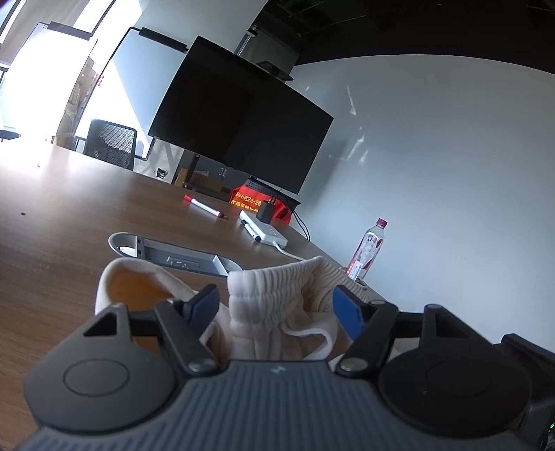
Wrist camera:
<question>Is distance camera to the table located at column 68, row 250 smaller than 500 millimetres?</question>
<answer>yes</answer>
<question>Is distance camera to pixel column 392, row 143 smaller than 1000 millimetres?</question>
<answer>no</answer>
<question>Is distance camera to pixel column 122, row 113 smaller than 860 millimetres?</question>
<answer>no</answer>
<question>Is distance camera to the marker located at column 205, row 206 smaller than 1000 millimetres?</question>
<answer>yes</answer>
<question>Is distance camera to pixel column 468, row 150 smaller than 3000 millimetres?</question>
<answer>yes</answer>
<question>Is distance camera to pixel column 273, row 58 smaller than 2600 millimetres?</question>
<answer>no</answer>
